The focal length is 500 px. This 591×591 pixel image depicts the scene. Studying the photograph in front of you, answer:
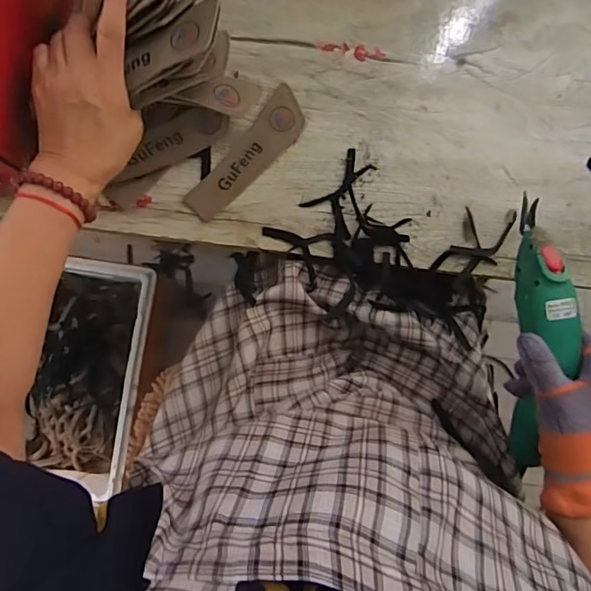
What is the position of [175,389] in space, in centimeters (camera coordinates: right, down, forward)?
(-12.0, 9.4, 49.7)

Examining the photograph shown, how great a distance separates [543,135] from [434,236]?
0.511 feet

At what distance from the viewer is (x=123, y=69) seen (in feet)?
1.293

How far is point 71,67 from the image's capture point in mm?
389

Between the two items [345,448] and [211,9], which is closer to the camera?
[345,448]

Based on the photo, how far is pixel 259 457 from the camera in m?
0.325

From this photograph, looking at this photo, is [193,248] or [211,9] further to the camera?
[193,248]

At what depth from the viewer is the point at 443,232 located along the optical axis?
1.652 feet

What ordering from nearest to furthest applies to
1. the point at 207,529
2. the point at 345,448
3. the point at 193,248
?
the point at 207,529 → the point at 345,448 → the point at 193,248

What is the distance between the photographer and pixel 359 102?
514mm

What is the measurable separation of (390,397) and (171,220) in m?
0.275

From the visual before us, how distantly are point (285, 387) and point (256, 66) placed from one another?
0.331 metres

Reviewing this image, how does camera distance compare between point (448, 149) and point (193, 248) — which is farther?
point (193, 248)

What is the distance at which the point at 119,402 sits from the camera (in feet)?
2.813

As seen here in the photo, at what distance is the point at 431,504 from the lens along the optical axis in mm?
301

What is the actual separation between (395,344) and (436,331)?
0.152 feet

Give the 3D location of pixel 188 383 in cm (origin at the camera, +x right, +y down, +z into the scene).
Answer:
(-10.8, 8.8, 49.9)

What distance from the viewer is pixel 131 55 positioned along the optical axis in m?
0.398

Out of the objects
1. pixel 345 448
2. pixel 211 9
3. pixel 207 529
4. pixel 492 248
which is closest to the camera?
pixel 207 529

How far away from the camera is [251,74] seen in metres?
0.511

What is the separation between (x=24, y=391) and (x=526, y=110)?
531 mm

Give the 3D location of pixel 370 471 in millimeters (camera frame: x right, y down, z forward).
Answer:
(46, 106, 301)

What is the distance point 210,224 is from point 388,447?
279 mm
